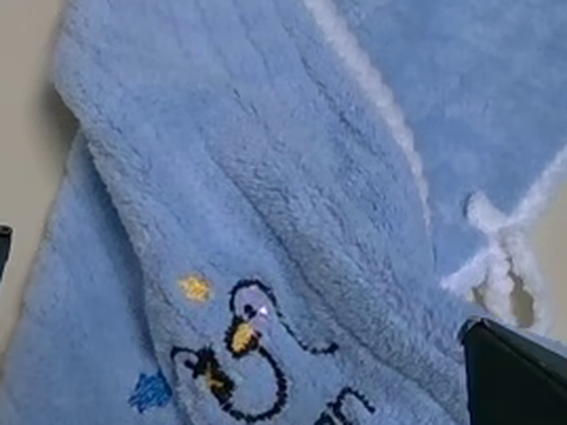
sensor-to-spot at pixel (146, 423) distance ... 174 millimetres
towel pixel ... (319, 274)
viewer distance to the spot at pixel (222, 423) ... 169 millimetres
